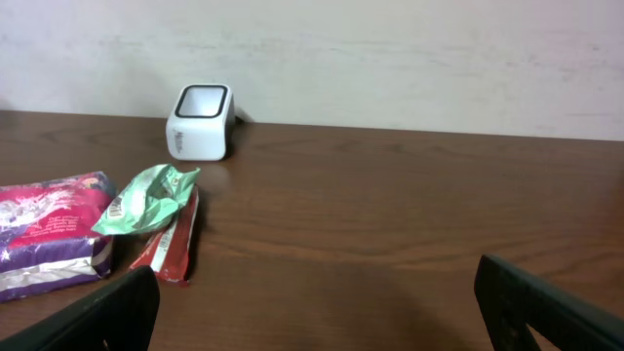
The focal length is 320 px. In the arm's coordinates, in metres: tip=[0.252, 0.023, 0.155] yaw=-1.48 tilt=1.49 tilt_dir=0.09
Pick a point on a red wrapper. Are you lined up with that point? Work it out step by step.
Red wrapper: at (163, 256)
Going straight down, the gripper lands: below the picture
Error right in the picture ≈ -0.130 m
Error up in the picture ≈ 0.145 m
Picture right, in the arm's axes = (cos(yaw), sin(yaw)) = (cos(-1.48), sin(-1.48)) = (0.091, -0.996)
Picture up, in the arm's axes = (-sin(yaw), cos(yaw)) = (0.996, 0.091)
Move = error right × picture right + error up × picture up = -0.130 × (0.091, -0.996) + 0.145 × (0.996, 0.091) = (0.133, 0.143) m
Goal = tip + move = (0.252, 0.023) + (0.133, 0.143) = (0.385, 0.166) m
Length of the move = √(0.133² + 0.143²) = 0.195 m
Lined up (within 0.02 m)? 0.195 ≥ 0.02, so no
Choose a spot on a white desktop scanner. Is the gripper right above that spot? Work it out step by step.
White desktop scanner: at (200, 122)
Going straight down, the gripper lands: below the picture
Error right in the picture ≈ -0.160 m
Error up in the picture ≈ 0.375 m
Picture right, in the arm's axes = (cos(yaw), sin(yaw)) = (cos(-1.48), sin(-1.48)) = (0.091, -0.996)
Picture up, in the arm's axes = (-sin(yaw), cos(yaw)) = (0.996, 0.091)
Move = error right × picture right + error up × picture up = -0.160 × (0.091, -0.996) + 0.375 × (0.996, 0.091) = (0.359, 0.193) m
Goal = tip + move = (0.252, 0.023) + (0.359, 0.193) = (0.611, 0.216) m
Length of the move = √(0.359² + 0.193²) = 0.408 m
Lined up (within 0.02 m)? 0.408 ≥ 0.02, so no
